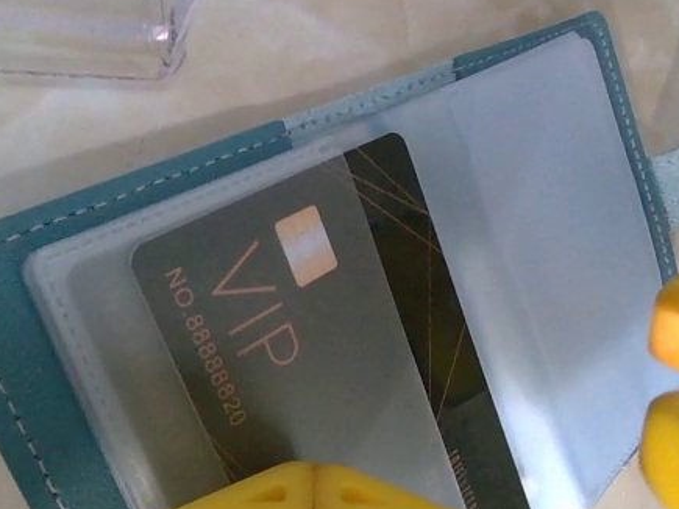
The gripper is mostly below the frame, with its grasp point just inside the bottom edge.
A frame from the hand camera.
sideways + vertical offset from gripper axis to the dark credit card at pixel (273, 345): Along its own axes, the gripper should go toward the dark credit card at pixel (273, 345) by 0.6 centimeters left and 2.1 centimeters up.
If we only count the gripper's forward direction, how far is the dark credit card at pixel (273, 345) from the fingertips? Looking down the gripper's axis, the fingertips are behind the dark credit card at pixel (273, 345) by 1.0 centimeters.
